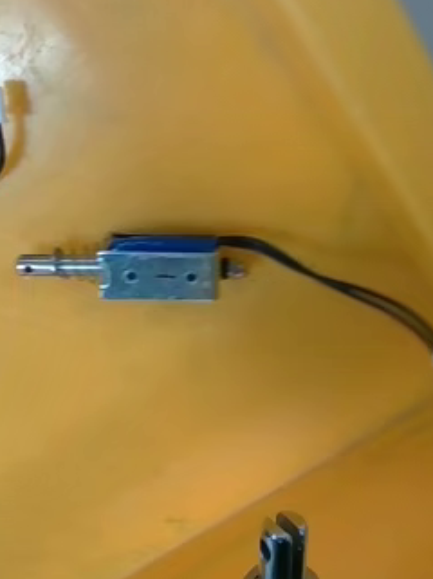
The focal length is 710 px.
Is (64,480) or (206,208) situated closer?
(206,208)

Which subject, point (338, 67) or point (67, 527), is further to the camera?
point (67, 527)

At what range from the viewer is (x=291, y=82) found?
0.584ft

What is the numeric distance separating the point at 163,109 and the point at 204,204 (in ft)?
0.086

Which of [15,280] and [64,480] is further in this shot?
[64,480]

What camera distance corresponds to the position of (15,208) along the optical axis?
7.59 inches

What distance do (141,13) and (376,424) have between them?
0.133 meters

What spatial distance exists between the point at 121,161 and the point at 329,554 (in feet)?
0.390

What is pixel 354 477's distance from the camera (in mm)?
207

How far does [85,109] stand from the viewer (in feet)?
0.598

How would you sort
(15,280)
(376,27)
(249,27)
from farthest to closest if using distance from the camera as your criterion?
(15,280) → (249,27) → (376,27)

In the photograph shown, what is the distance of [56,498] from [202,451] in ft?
0.164

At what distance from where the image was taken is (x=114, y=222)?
19.3cm

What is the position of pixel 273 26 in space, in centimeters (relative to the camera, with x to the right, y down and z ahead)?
(1.4, -6.3, 17.4)

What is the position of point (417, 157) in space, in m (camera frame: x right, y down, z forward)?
(0.034, -0.022, 0.119)

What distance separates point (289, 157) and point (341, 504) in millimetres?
100

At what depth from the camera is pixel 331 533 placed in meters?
0.195

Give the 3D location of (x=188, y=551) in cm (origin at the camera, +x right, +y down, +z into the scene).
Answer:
(-0.9, 8.7, 23.2)

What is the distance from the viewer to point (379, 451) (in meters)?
0.209

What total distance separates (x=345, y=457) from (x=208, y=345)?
0.057m

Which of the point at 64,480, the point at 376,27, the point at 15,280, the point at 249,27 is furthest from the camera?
the point at 64,480

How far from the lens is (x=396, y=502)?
188mm

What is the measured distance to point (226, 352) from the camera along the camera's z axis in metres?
0.206
